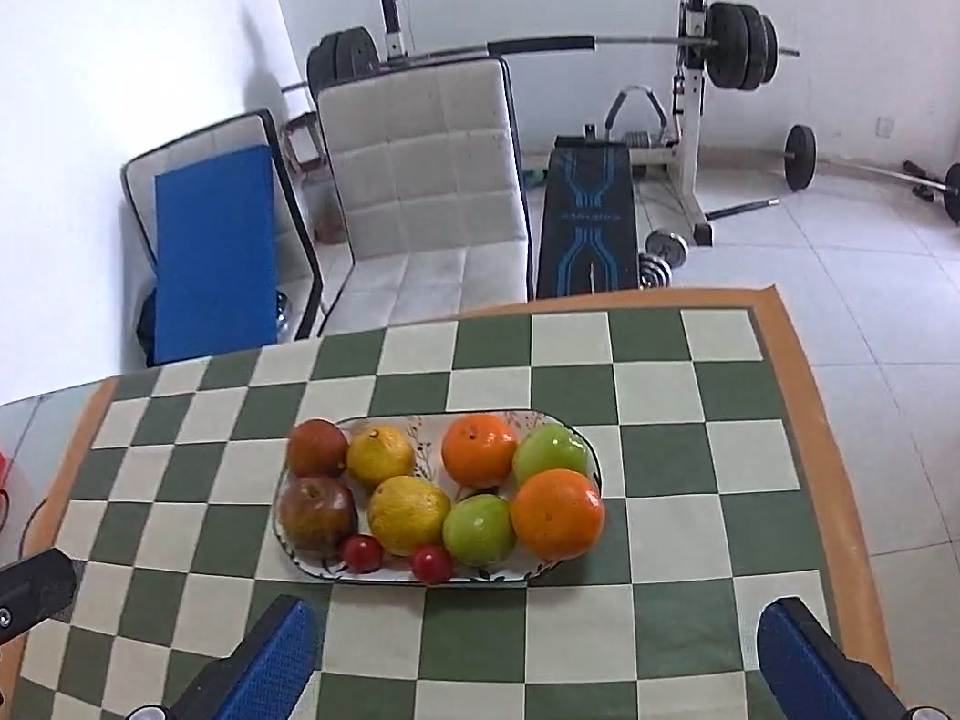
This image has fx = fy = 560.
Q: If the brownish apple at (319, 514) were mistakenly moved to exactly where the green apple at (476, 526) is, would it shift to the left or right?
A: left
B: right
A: B
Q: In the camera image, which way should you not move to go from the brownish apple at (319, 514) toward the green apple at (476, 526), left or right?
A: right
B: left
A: B
